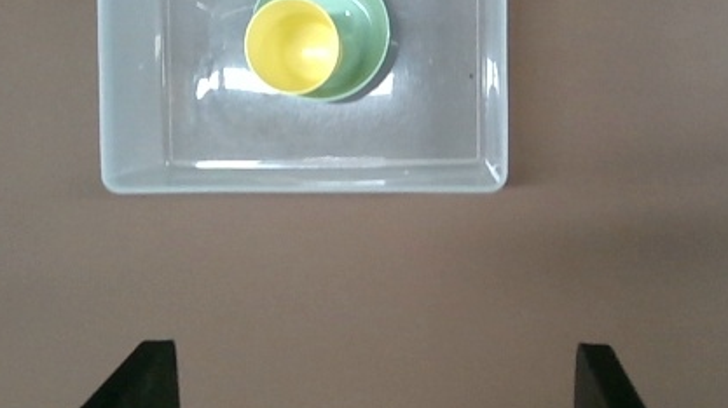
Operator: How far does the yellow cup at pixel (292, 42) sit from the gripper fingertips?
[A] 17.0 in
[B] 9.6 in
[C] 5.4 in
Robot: [A] 17.0 in
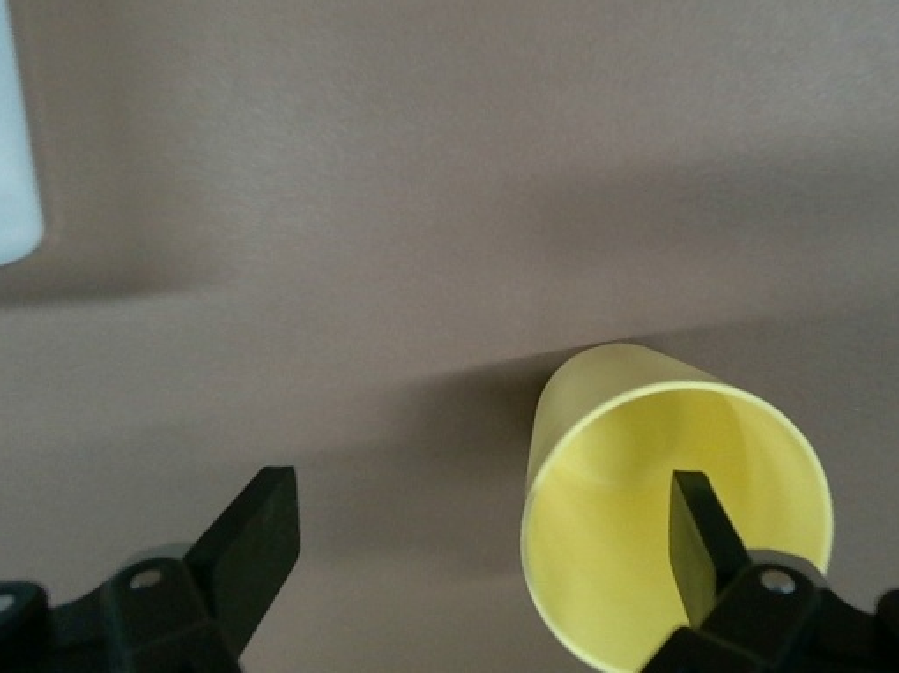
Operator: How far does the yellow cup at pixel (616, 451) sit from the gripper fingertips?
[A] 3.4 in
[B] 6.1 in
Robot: [A] 3.4 in
